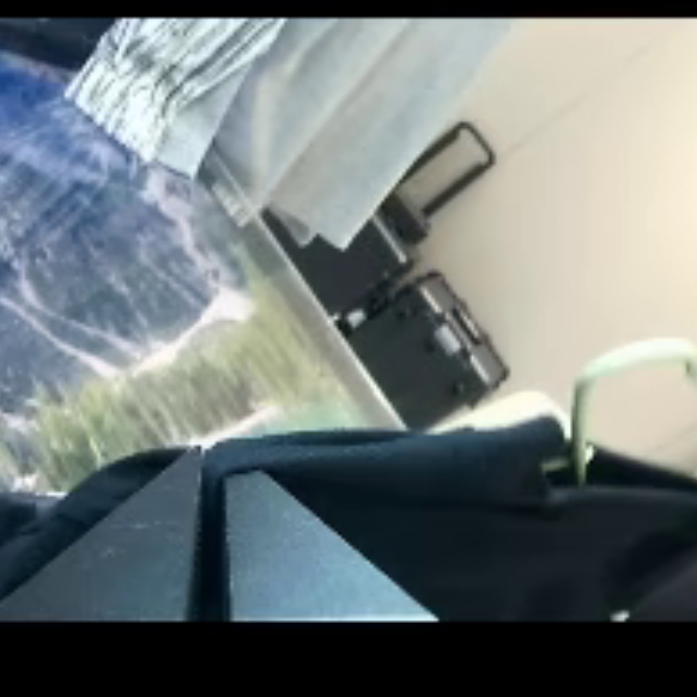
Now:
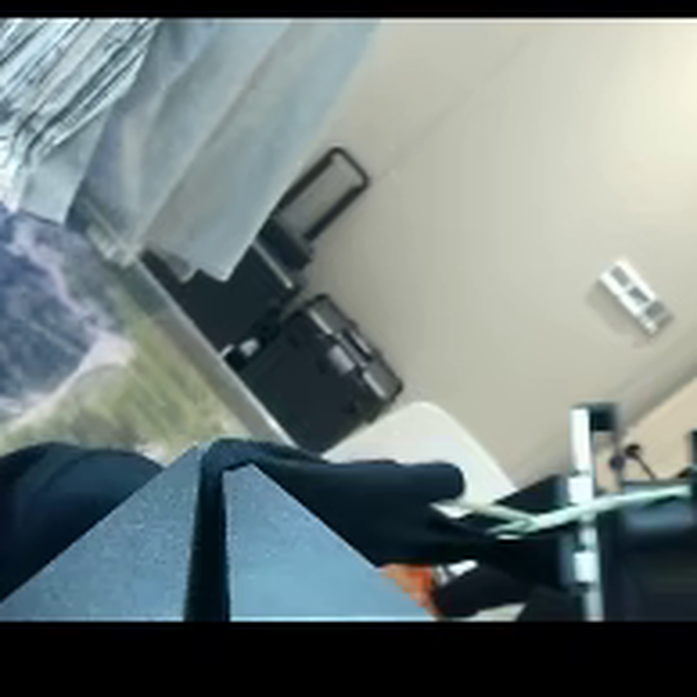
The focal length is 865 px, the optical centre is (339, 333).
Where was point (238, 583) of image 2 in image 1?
on the gripper
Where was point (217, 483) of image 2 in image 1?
on the gripper
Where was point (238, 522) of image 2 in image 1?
on the gripper
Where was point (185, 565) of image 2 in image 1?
on the gripper
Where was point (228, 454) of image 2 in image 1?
on the gripper
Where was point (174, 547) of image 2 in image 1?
on the gripper
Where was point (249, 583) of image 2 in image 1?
on the gripper
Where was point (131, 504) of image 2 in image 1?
on the gripper
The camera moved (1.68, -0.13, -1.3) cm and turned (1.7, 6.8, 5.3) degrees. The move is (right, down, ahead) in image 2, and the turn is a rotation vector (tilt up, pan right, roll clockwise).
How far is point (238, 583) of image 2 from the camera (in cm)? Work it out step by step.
In image 1: it moves with the camera, so can't triangulate
Depth by eye ≈ 10.6 cm
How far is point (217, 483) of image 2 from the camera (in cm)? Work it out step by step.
In image 1: it moves with the camera, so can't triangulate
Depth by eye ≈ 14.3 cm
